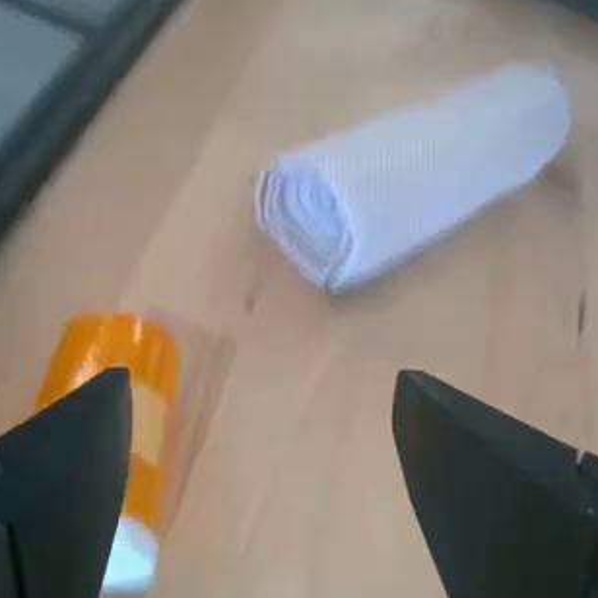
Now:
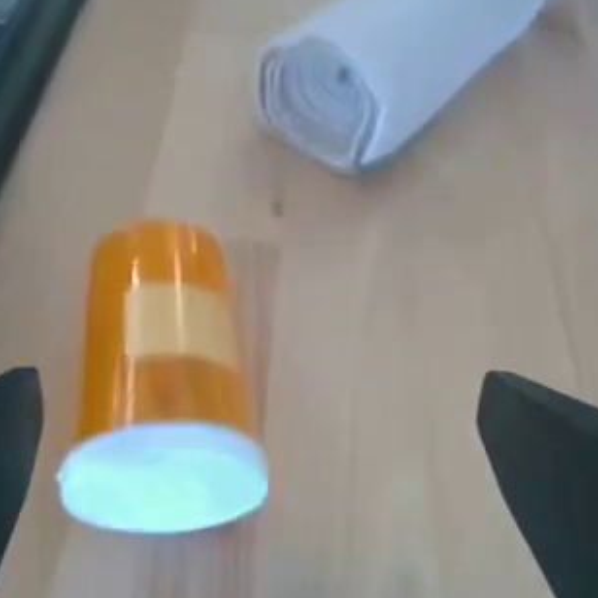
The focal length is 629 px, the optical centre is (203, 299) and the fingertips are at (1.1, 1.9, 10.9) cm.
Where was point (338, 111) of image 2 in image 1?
[324, 230]
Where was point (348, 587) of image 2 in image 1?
out of view
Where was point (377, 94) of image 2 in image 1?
[354, 227]
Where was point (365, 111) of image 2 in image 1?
[344, 238]
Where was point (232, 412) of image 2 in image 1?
[143, 505]
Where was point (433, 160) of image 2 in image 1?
[407, 288]
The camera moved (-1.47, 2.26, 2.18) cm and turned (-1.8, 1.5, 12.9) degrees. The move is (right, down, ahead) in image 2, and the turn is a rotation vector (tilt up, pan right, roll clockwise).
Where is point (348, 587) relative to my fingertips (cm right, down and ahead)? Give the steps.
Match in image 1: out of view, so can't triangulate
Depth ≈ 14.5 cm
Right of the camera = (x - centre x) * depth / focal length = (348 - 203) * 14.5 / 629 = 3.3 cm
Down from the camera = (y - centre y) * depth / focal length = (587 - 299) * 14.5 / 629 = 6.6 cm
Offset = (right, down, depth) - fingertips = (3.3, 6.6, 14.5) - (1.1, 1.9, 10.9) = (2.2, 4.7, 3.6) cm
Between the fingers? no
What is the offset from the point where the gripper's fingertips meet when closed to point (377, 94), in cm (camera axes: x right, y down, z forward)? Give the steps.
Match in image 1: (354, 227)
Lens distortion: small
Without the rotation = (354, 227) rotated by (1.8, -1.5, -12.9) degrees = (315, 177)
Disparity in y = 177 - 94 = 83 px
Pixels from centre = 177 - 299 = -122 px
Depth = (focal length * move down - pixels from centre * move ahead) / disparity = (629 * 2.26 - (-122) * 2.18) / 83 = (1421.54 - (-265.96)) / 83 = 1687.5 / 83 = 20.3 cm
Right of the camera = (x - centre x) * depth / focal length = (377 - 203) * 20.3 / 629 = 5.6 cm
Down from the camera = (y - centre y) * depth / focal length = (94 - 299) * 20.3 / 629 = -6.6 cm
Offset = (right, down, depth) - fingertips = (5.6, -6.6, 20.3) - (1.1, 1.9, 10.9) = (4.5, -8.5, 9.4) cm
Between the fingers? no
